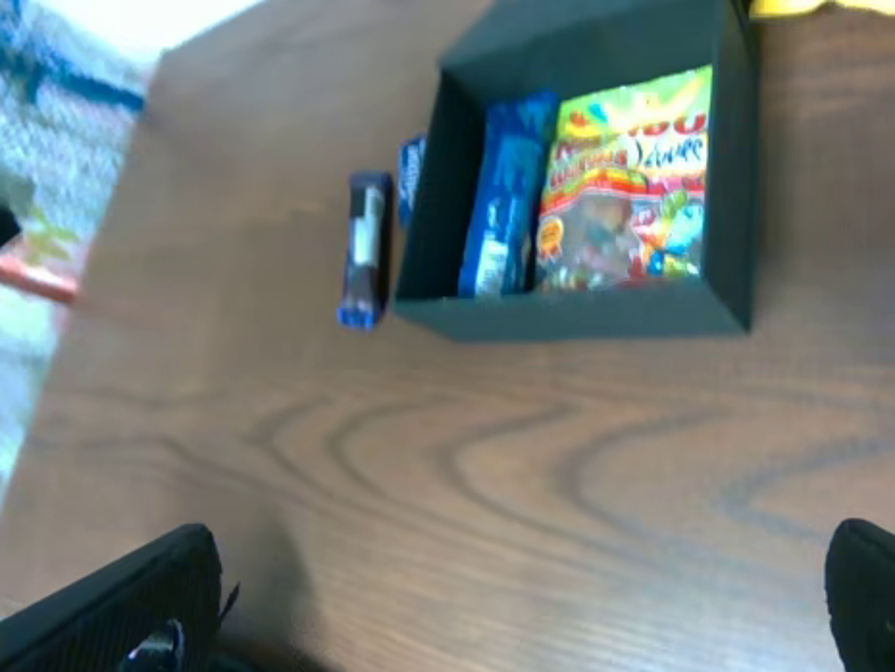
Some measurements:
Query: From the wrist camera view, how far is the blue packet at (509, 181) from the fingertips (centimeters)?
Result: The fingertips are 35.4 cm from the blue packet at (509, 181).
